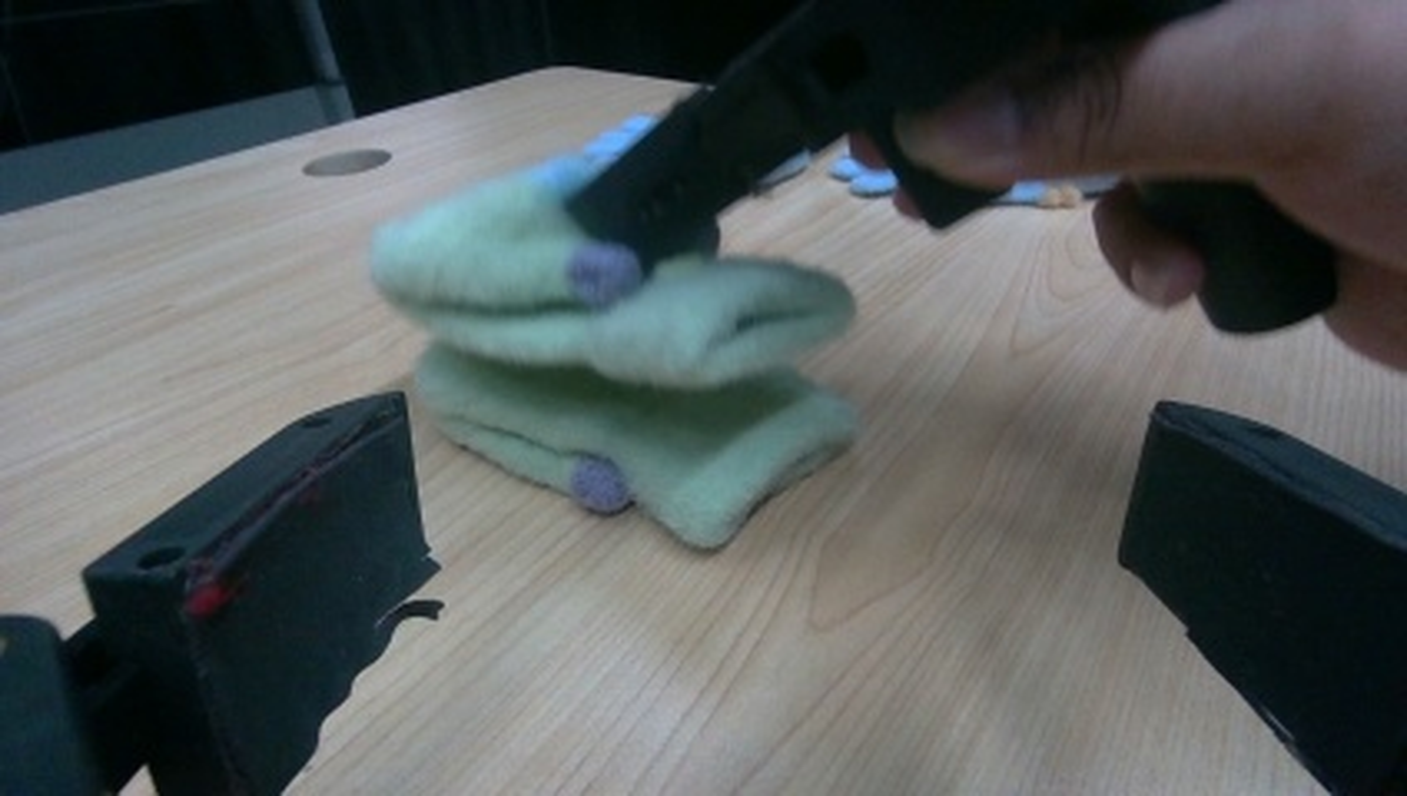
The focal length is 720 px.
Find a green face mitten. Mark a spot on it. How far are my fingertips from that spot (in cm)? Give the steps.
Where the fingertips would meet: pixel (764, 446), depth ≈ 11.4 cm
Green face mitten: pixel (685, 452), depth ≈ 17.4 cm
Ahead = object depth − fingertip depth = 17.4 − 11.4 = 6.0 cm
Right of the fingertips ≈ -1.4 cm
Down from the fingertips ≈ 0.6 cm
Distance = √(ahead² + right² + down²) = √(6.0² + (-1.4)² + 0.6²) = 6.2 cm
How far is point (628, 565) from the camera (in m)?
0.17
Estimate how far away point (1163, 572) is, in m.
0.09
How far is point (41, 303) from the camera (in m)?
0.29
